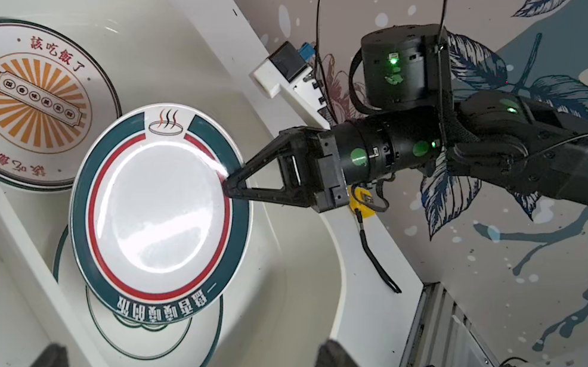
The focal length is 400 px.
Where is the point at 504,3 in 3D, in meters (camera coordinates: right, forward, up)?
(0.315, 0.705, 0.268)

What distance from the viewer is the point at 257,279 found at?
0.516m

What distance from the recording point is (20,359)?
280 mm

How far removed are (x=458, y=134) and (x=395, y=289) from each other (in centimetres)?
42.3

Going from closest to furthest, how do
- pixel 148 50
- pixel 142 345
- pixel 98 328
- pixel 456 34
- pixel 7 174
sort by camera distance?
pixel 7 174
pixel 98 328
pixel 142 345
pixel 148 50
pixel 456 34

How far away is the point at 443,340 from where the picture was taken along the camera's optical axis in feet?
2.676

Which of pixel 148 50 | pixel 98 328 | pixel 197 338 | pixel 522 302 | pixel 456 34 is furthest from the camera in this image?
pixel 522 302

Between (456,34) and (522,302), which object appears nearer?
(456,34)

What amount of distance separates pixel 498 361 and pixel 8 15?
0.992 meters

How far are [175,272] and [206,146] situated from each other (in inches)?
4.45

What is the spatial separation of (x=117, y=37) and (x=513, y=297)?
2.631ft

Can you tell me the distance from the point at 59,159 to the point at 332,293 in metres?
0.323

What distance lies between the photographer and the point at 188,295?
36.6 cm

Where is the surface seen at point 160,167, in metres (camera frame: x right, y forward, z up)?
(-0.123, 0.352, 0.014)

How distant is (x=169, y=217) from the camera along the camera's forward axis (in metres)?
0.360

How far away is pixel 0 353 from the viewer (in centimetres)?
27.1

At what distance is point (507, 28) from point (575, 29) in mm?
79

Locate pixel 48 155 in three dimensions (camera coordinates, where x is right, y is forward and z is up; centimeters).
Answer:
(-23.2, 33.8, 2.2)

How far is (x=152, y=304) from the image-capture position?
0.344 meters

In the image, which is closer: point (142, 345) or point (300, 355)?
point (142, 345)

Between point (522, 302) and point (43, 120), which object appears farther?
point (522, 302)

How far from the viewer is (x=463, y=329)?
0.892 meters

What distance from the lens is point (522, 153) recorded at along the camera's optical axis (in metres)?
0.377
